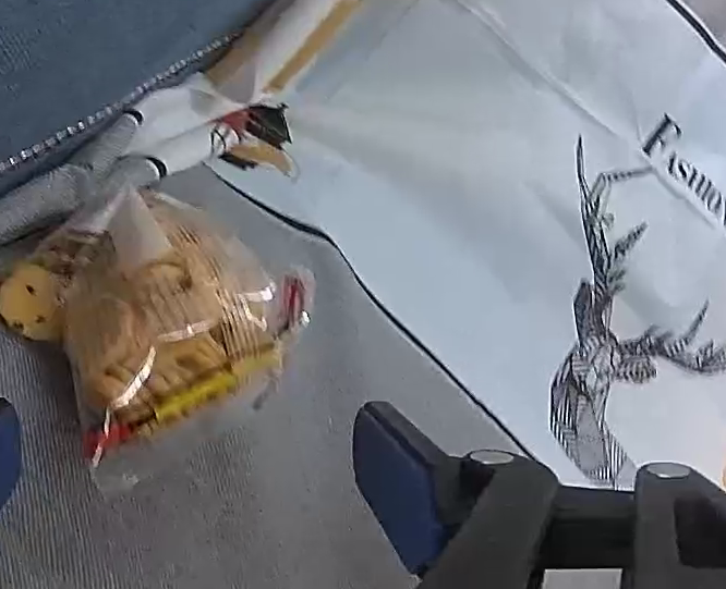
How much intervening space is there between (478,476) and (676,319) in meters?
0.401

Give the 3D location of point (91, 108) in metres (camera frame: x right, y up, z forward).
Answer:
(-0.079, 0.054, 0.224)

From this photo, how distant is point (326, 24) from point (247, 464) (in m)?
0.205

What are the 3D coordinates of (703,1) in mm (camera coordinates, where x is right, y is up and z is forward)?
(213, 167, 438)

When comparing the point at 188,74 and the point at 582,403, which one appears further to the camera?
the point at 582,403

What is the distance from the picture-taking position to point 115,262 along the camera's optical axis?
198mm

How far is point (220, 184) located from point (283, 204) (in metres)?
0.034

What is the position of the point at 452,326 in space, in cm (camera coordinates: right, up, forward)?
(4.3, -1.5, 38.9)

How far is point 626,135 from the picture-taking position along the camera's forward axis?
457 millimetres

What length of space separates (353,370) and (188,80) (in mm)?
139

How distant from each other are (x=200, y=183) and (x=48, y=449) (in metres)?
0.155

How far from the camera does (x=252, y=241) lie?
0.315m

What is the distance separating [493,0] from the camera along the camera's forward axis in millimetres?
435

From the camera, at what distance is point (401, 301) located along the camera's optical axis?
1.209ft

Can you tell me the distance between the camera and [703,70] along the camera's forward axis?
450mm

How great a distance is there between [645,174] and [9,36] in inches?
15.79

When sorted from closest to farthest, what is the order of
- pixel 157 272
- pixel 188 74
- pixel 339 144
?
pixel 157 272 < pixel 188 74 < pixel 339 144

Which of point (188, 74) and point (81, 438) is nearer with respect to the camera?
point (81, 438)

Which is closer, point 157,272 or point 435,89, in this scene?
point 157,272

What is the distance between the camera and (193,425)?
22.9 cm

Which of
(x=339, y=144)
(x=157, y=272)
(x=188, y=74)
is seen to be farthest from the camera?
(x=339, y=144)

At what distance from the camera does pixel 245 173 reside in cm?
35.2

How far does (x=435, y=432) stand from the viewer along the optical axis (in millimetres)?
314
